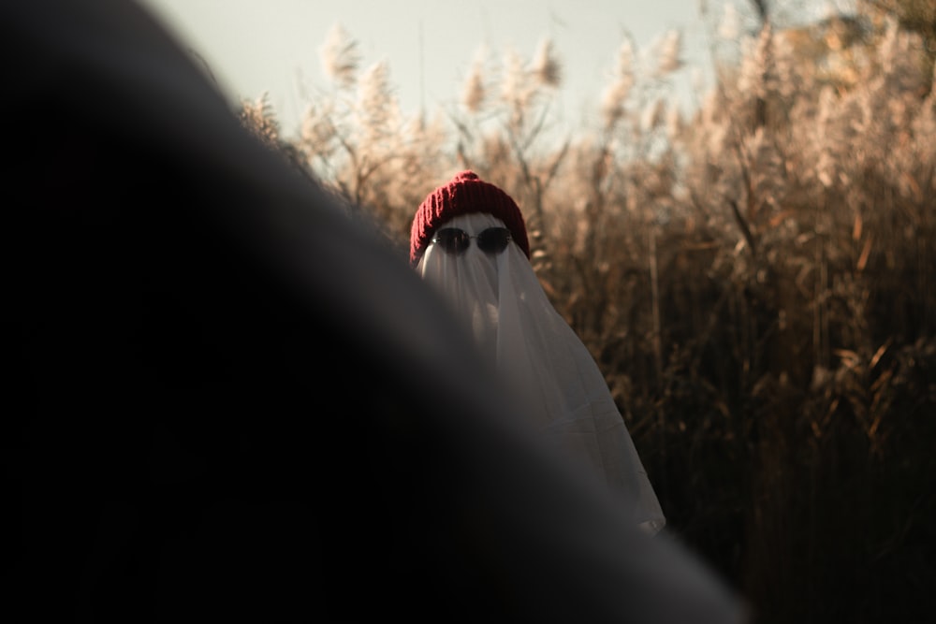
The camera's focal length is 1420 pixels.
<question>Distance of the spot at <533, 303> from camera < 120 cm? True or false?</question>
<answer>False</answer>
